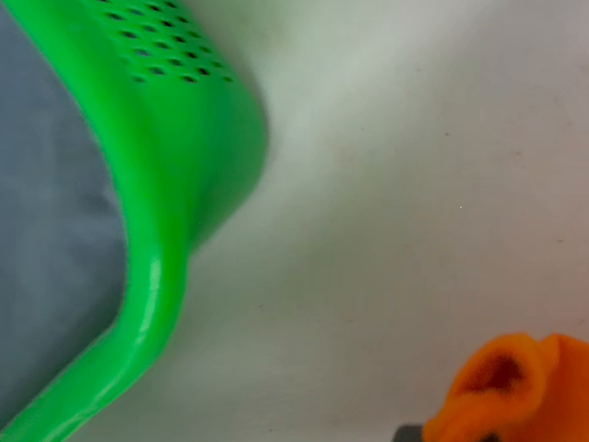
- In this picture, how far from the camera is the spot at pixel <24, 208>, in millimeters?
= 252
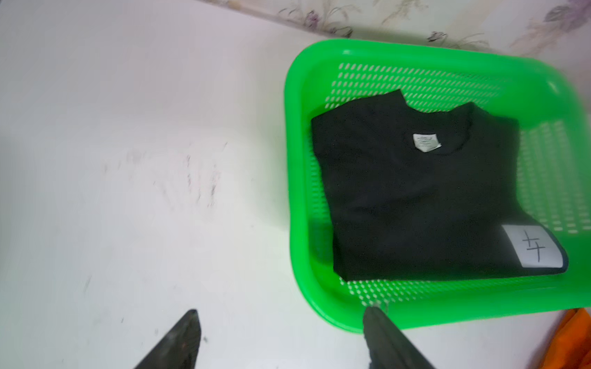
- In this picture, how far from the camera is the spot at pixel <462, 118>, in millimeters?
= 338
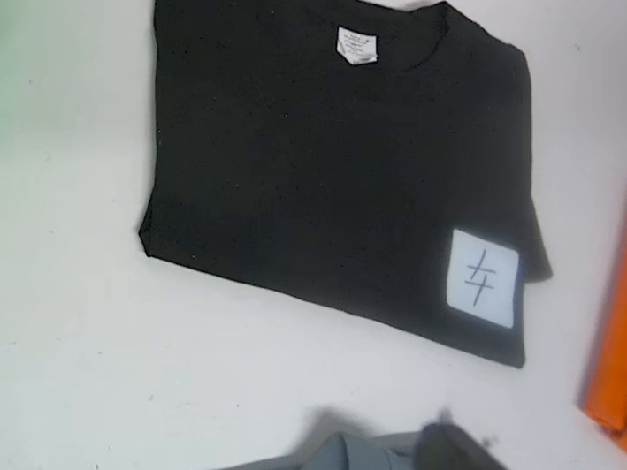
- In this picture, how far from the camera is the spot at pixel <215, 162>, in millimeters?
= 396
